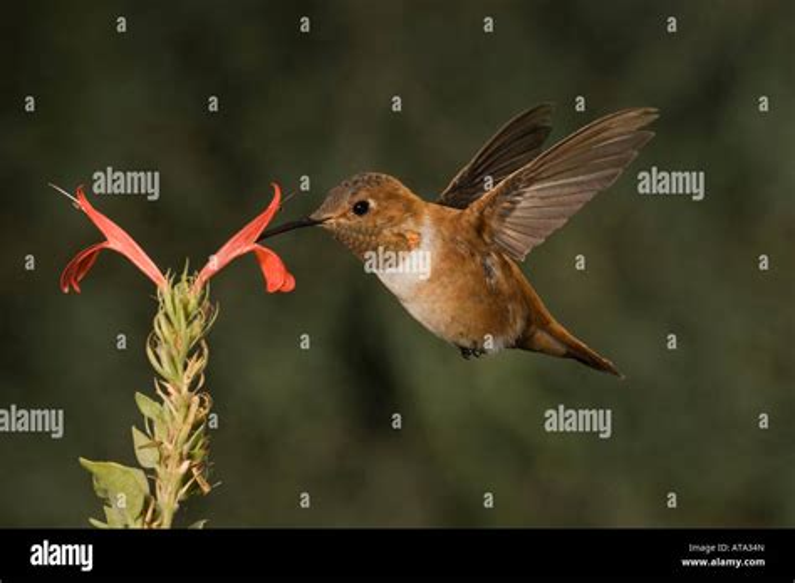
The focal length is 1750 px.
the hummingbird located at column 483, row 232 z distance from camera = 404 millimeters.
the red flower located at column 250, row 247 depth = 305 millimeters.
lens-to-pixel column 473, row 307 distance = 391 millimeters.
